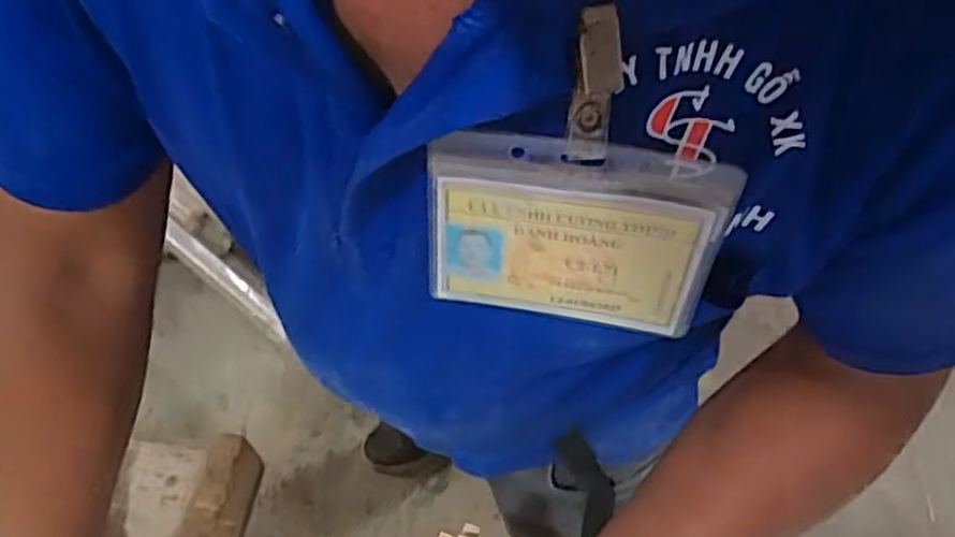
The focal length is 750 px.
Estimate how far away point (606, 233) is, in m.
0.257
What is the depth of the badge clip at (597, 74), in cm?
21.3
